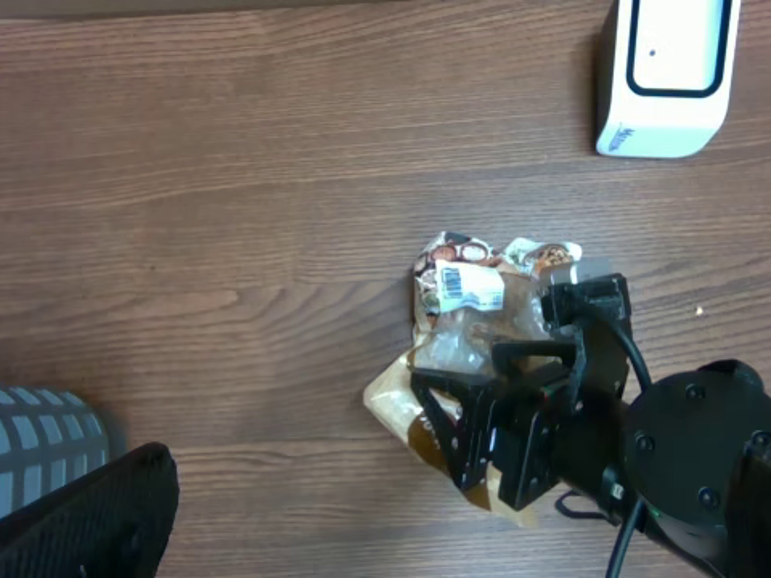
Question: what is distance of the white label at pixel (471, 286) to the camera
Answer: roughly 39cm

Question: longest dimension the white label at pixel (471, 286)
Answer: roughly 5cm

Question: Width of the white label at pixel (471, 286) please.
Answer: roughly 3cm

